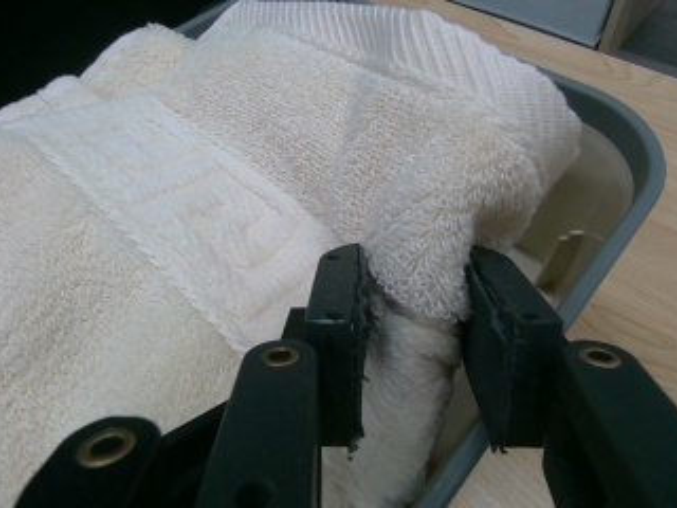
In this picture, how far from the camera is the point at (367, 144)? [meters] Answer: 0.110 m.
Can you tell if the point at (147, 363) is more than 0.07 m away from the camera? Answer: Yes.
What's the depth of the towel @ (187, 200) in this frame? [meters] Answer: 0.134 m.
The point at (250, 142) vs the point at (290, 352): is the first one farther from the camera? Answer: Yes.
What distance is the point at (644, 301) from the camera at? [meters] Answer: 0.195 m.
